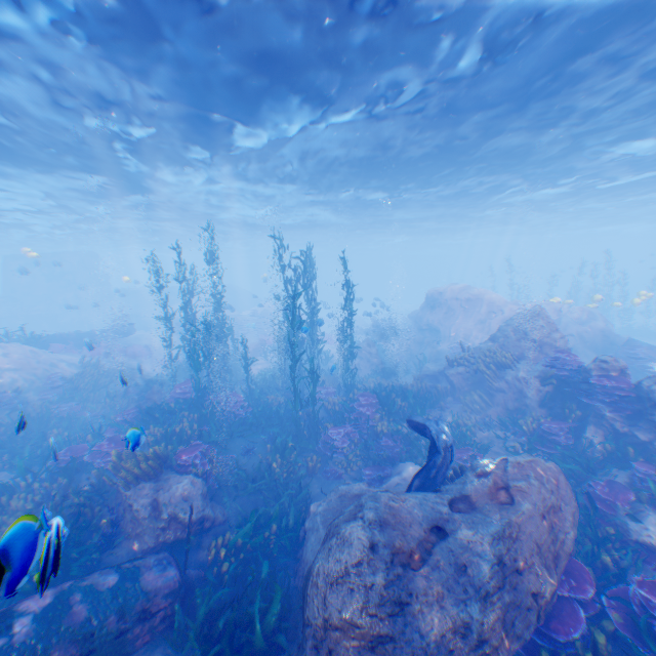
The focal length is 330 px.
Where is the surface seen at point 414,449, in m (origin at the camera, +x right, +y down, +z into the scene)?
(3.20, 4.49, 12.12)

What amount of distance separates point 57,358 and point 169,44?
17.4 metres

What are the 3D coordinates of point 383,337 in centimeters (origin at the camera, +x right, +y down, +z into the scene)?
(570, 99, 3347)

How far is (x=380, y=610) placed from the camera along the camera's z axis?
4.81m

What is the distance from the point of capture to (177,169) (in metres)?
18.4

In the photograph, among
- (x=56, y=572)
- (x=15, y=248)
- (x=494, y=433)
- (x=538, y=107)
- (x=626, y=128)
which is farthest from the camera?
(x=15, y=248)

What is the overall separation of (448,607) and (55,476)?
40.9 feet

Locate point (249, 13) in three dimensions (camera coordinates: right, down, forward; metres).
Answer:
(-1.93, -7.74, 8.09)

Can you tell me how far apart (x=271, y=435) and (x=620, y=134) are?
70.8 feet

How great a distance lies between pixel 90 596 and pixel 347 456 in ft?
25.8

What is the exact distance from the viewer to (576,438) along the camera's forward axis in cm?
1058

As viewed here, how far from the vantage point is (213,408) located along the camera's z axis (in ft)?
41.2

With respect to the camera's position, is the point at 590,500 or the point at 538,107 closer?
the point at 590,500

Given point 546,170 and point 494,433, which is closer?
point 494,433

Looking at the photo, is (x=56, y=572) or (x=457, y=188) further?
(x=457, y=188)

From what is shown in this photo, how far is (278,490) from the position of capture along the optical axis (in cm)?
1013

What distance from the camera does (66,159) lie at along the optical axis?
53.8ft

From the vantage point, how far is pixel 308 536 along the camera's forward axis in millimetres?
7781

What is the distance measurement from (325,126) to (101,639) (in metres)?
16.5

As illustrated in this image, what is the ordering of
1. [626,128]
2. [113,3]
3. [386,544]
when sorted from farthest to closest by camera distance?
[626,128]
[113,3]
[386,544]

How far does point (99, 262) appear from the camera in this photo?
41062 millimetres

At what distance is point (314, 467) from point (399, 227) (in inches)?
1385

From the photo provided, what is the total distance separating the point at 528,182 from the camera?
23656 millimetres
